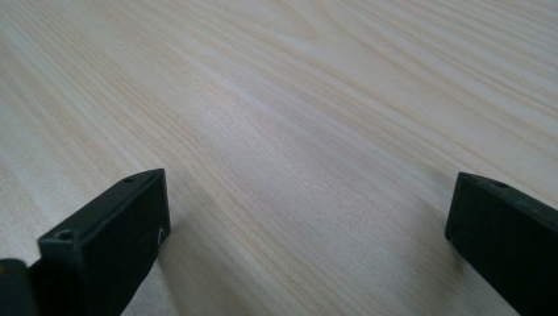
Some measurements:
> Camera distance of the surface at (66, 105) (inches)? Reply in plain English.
Its depth is about 4.8 inches.
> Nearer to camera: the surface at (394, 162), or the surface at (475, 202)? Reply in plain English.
the surface at (475, 202)
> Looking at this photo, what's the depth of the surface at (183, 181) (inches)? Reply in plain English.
4.2 inches from the camera.
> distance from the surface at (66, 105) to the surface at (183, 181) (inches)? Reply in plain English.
Somewhere around 2.6 inches.
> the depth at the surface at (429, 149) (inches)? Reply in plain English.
About 4.4 inches from the camera.
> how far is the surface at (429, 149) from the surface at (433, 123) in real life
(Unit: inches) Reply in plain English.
Somewhere around 0.5 inches.
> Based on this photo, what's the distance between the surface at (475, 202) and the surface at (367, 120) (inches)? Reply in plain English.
Somewhere around 2.1 inches.
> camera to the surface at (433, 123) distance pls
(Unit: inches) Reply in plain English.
The surface at (433, 123) sits about 4.6 inches away.
